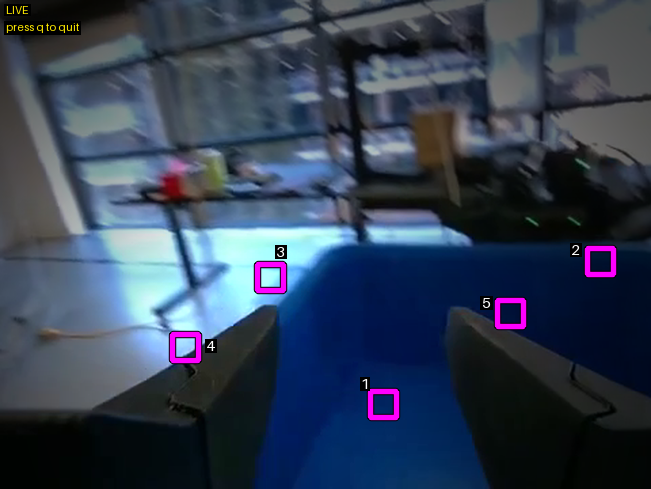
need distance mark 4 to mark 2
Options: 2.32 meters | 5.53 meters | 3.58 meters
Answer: 2.32 meters
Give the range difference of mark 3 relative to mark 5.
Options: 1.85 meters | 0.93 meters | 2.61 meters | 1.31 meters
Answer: 2.61 meters
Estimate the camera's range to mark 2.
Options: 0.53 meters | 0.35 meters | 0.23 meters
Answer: 0.53 meters
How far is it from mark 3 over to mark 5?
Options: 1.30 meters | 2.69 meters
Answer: 2.69 meters
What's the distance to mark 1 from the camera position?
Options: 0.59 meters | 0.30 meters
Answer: 0.59 meters
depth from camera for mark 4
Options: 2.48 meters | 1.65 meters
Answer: 2.48 meters
